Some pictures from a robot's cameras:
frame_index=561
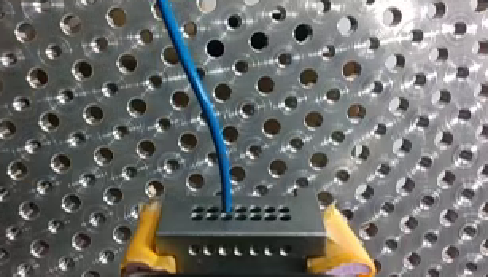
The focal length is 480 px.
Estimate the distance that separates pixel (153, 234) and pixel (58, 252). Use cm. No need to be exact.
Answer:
13 cm
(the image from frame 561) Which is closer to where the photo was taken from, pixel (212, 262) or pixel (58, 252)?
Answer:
Pixel (212, 262)
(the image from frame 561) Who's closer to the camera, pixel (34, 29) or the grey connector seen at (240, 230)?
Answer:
The grey connector seen at (240, 230)
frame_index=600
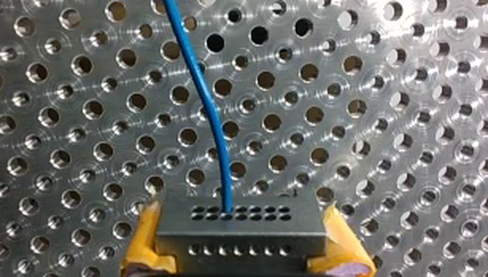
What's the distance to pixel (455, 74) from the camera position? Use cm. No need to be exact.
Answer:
23 cm
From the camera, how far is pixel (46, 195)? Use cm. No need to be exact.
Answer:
23 cm
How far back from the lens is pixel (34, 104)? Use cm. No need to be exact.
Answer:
22 cm
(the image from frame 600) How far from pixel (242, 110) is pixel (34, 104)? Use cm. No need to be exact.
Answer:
9 cm
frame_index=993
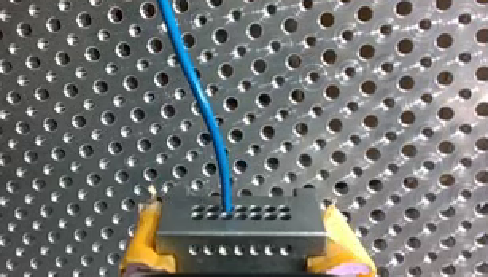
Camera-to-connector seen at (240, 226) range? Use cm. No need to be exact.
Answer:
12 cm
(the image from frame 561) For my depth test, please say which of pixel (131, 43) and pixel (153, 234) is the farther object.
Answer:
Pixel (131, 43)
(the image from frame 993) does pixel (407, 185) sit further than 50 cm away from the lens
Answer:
No
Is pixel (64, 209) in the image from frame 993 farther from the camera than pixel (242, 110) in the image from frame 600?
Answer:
Yes
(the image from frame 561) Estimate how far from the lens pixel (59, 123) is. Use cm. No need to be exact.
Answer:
22 cm
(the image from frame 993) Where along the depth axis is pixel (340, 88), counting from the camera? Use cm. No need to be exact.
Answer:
28 cm
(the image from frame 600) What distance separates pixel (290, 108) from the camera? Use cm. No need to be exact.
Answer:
22 cm
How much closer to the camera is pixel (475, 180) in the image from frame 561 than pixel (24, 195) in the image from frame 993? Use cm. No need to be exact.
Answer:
9 cm
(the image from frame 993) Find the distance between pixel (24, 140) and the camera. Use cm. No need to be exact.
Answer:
32 cm
